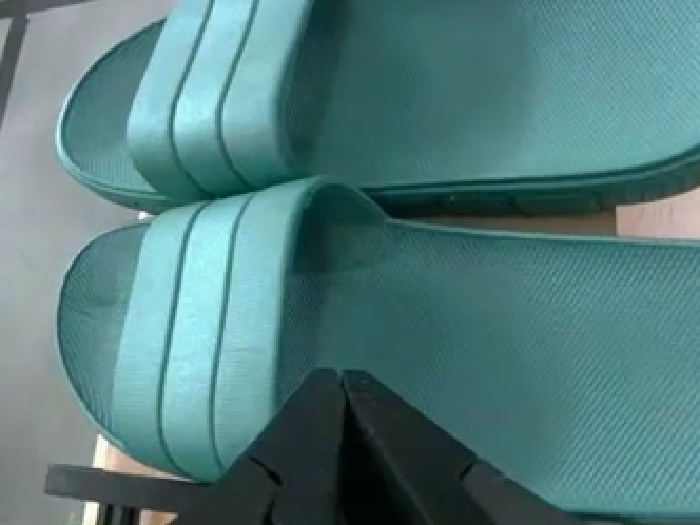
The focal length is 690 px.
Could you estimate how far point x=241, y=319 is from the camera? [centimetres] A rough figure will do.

19 cm.

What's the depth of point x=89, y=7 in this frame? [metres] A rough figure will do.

1.89 m.

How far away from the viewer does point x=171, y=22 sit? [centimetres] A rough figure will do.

26 cm.

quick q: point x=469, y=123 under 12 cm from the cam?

No.

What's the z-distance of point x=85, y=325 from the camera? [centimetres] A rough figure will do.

25 cm.

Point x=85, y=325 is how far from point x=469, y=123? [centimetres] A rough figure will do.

15 cm.

